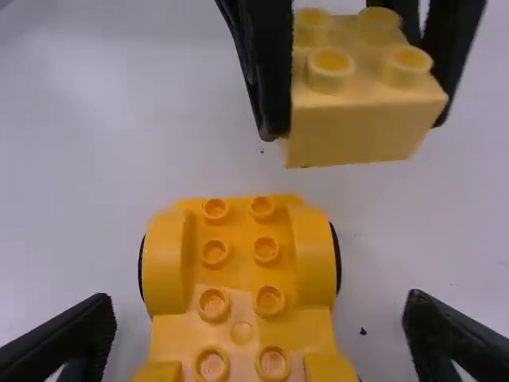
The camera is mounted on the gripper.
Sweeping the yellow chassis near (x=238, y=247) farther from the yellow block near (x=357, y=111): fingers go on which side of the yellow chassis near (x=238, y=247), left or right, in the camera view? Right
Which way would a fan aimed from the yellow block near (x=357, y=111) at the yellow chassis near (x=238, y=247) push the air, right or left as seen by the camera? Left
